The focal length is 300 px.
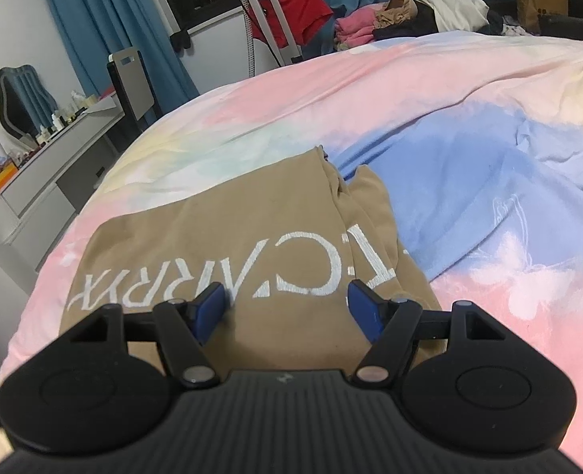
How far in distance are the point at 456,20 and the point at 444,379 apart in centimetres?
120.8

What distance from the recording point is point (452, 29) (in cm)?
76.4

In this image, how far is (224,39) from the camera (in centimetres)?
135.6

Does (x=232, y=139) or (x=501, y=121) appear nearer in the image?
(x=501, y=121)

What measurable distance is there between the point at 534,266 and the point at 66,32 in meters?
2.283

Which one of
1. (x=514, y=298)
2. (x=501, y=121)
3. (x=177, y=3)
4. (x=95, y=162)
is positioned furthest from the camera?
(x=95, y=162)

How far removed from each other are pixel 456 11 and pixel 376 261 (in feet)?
3.826

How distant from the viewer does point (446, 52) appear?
0.355 m

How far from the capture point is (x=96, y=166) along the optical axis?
1.568 m

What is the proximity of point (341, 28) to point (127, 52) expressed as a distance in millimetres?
1002

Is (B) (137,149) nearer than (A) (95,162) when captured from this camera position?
Yes

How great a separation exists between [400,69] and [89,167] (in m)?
1.837

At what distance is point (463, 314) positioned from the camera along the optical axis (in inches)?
3.00

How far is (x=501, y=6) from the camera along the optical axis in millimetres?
915

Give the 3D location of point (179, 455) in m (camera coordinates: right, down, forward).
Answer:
(-0.018, 0.037, 0.037)

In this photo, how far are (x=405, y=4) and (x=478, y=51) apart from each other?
79.0cm

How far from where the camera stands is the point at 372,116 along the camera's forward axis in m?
0.312

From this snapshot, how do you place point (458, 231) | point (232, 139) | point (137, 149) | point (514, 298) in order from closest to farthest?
point (514, 298)
point (458, 231)
point (232, 139)
point (137, 149)

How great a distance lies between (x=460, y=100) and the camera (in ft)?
0.959

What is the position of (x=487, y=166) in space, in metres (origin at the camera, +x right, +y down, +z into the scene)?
(0.172, -0.059, 0.215)

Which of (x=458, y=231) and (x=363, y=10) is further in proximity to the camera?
(x=363, y=10)

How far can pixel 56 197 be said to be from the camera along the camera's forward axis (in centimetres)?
95.0

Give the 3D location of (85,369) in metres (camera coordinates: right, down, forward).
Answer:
(-0.046, 0.031, 0.050)
